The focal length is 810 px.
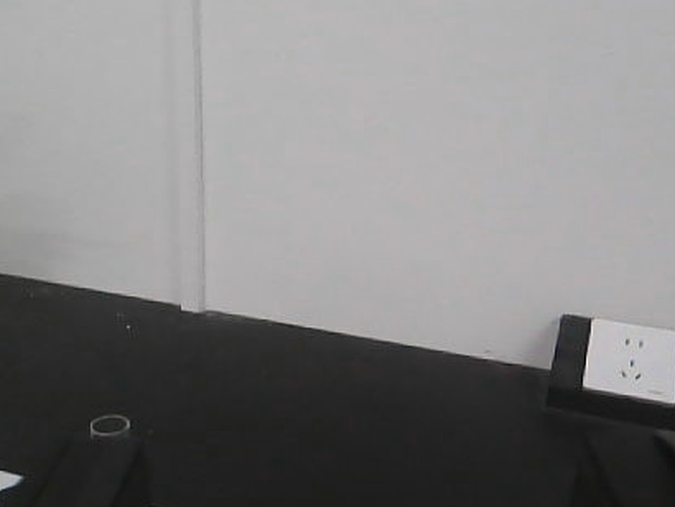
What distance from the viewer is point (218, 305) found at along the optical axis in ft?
3.291

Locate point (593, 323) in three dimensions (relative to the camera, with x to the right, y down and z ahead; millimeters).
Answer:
(264, 73, 830)

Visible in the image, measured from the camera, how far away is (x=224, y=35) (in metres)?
0.899

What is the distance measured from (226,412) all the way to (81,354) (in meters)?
0.200

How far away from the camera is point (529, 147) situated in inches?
32.41

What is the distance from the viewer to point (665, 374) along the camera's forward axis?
2.545 ft

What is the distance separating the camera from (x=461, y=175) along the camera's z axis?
0.854 meters

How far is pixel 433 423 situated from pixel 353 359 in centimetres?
15.1

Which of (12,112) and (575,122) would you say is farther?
(12,112)

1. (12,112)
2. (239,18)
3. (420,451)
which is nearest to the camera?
(420,451)

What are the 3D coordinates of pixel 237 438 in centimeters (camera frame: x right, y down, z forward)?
(-8.9, 16.5, 72.2)

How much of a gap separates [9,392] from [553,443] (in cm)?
51.5

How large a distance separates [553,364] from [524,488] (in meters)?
0.178

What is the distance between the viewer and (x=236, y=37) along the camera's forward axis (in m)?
0.895

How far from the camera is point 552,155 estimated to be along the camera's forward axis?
2.683 feet

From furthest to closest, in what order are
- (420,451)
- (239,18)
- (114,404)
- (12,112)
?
(12,112) > (239,18) > (114,404) > (420,451)

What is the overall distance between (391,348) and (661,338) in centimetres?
29.0

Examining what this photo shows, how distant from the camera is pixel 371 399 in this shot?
80.3cm

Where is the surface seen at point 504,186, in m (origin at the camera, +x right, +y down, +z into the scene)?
(0.174, -0.069, 0.843)

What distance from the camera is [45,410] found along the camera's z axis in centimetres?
75.3

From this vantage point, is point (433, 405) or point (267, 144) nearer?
point (433, 405)

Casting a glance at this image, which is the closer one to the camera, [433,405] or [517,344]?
[433,405]

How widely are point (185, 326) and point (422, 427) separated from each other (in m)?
0.333
